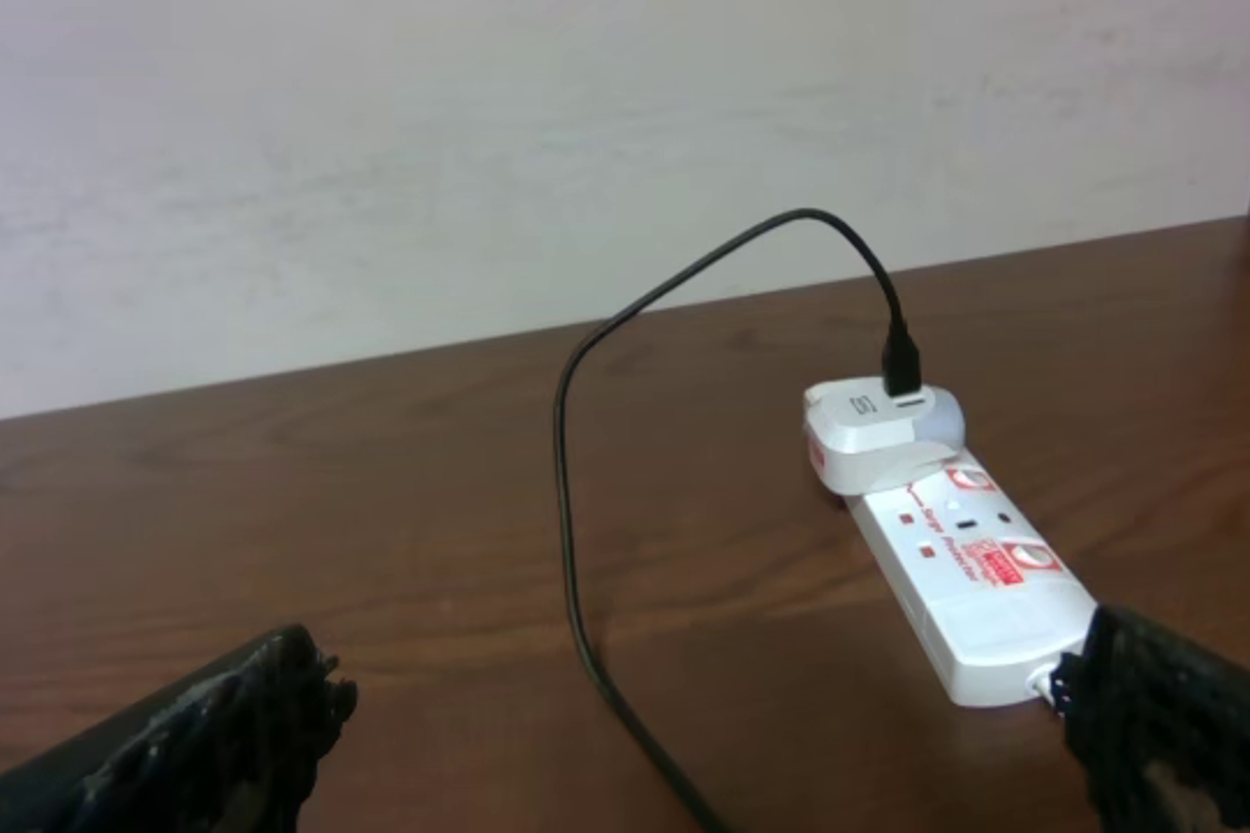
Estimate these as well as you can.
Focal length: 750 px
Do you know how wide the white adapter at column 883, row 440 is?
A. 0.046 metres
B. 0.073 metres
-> B
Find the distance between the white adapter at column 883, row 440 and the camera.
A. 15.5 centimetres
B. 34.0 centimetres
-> B
